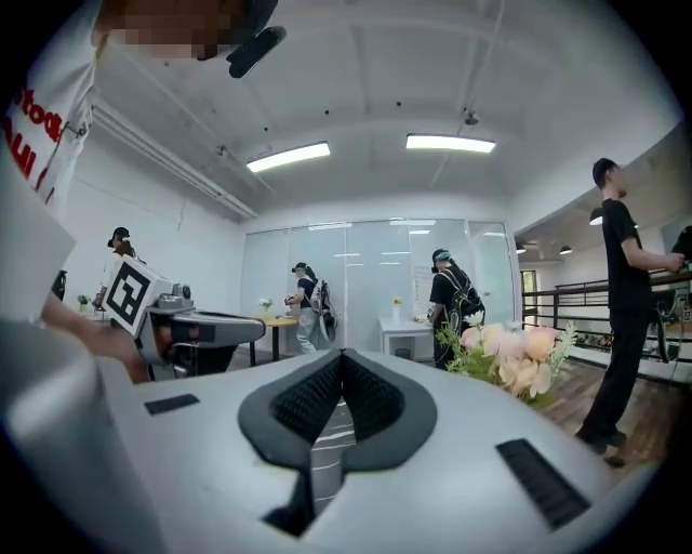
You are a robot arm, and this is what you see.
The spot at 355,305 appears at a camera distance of two hundred sixty-seven centimetres.
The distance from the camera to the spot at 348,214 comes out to two hundred ninety-two centimetres.
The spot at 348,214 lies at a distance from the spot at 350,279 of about one hundred twenty centimetres.
